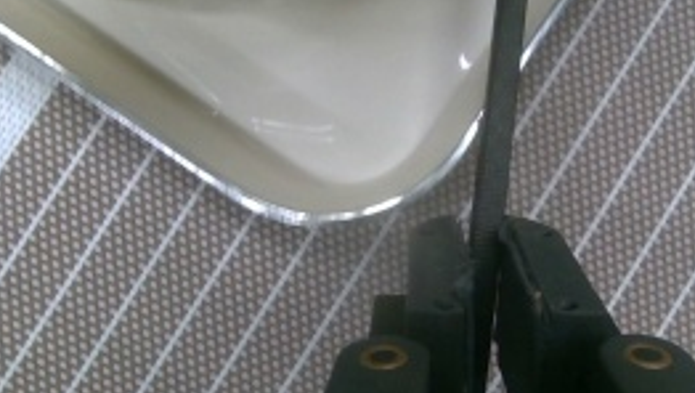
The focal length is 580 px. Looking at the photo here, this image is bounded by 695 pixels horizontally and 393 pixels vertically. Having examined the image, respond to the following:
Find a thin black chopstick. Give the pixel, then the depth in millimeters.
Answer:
(497, 78), 89 millimeters

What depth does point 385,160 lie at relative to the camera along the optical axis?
0.411ft

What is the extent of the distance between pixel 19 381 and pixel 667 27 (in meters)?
0.162

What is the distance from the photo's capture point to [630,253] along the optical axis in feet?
0.404

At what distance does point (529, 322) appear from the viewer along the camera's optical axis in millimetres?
73

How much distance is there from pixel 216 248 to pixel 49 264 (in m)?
0.035

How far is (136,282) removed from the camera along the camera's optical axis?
0.130 m

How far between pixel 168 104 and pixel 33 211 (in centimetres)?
3.9

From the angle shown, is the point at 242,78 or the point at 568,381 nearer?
the point at 568,381

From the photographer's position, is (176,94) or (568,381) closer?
(568,381)

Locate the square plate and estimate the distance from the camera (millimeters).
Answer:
[303, 157], 127 millimeters

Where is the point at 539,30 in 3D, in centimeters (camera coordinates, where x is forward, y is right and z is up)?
(12.3, 4.2, 3.6)

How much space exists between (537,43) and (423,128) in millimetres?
31

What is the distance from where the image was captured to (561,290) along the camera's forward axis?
7.3cm

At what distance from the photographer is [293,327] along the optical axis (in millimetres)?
127

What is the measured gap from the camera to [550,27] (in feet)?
0.410

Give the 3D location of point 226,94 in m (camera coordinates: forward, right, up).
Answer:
(0.129, -0.025, 0.022)

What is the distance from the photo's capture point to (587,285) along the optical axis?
0.244 ft
